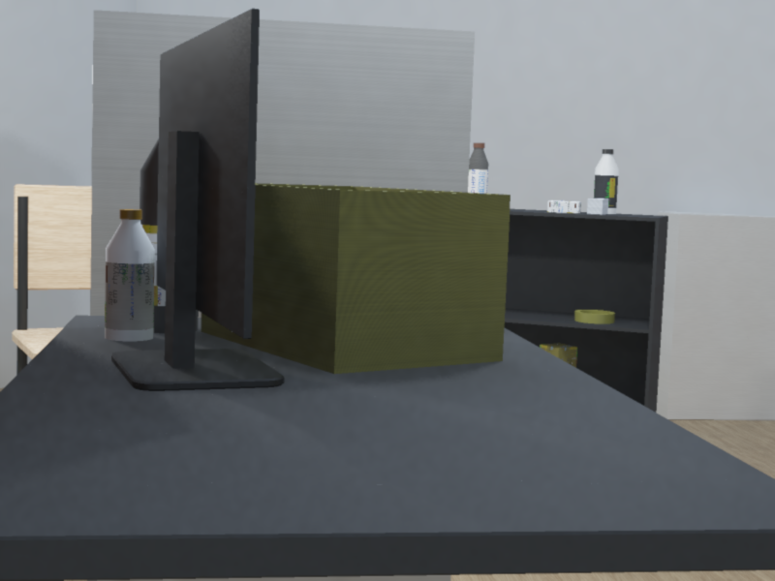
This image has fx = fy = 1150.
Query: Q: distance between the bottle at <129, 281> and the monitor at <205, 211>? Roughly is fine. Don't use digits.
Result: Thirty-four centimetres.
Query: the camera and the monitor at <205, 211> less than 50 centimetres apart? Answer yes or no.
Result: No.
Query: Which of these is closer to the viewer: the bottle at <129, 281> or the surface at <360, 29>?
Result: The bottle at <129, 281>.
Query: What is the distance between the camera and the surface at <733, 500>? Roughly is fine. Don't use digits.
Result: Eighty-eight centimetres.
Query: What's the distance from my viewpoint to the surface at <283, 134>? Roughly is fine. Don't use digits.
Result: Two hundred fifteen centimetres.
